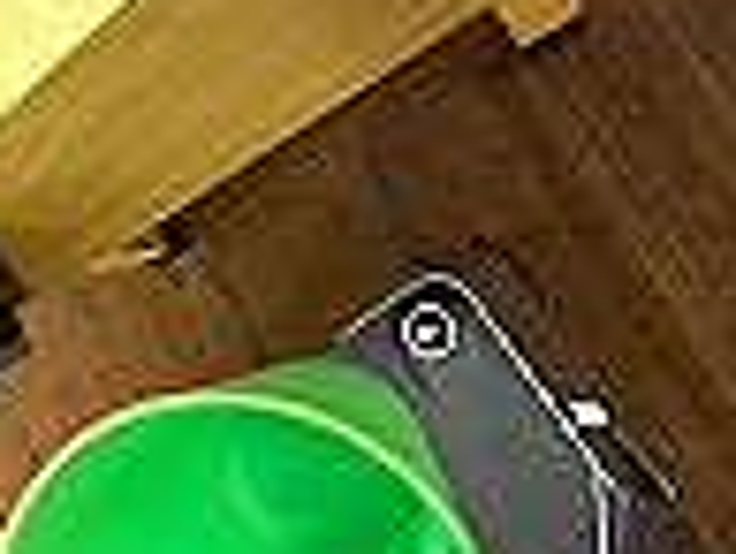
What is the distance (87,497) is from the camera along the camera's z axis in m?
0.156

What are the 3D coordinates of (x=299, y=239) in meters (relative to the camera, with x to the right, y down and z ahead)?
(-0.104, -0.057, 1.039)

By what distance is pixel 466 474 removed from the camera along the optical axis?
2.133 feet

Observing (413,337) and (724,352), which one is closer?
(413,337)

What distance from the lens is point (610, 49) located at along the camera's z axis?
0.822m

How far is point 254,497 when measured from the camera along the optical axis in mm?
189

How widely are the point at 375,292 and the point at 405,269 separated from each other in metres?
0.060

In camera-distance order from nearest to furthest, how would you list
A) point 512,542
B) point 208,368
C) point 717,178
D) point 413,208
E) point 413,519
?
point 413,519
point 512,542
point 717,178
point 413,208
point 208,368

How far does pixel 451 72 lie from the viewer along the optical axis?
906 mm

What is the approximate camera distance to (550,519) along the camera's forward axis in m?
0.608

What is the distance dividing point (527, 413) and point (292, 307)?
51.9 cm

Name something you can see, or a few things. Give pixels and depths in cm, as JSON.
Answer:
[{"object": "green bowl", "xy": [223, 527], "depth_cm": 18.3}]

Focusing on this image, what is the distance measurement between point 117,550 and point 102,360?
1200mm

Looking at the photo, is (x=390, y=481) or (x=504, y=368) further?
(x=504, y=368)

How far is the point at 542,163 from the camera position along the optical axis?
865 mm

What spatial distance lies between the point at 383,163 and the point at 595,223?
298 mm

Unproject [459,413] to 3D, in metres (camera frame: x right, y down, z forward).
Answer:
(0.086, 0.131, 0.653)

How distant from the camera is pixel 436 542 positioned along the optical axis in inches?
7.06
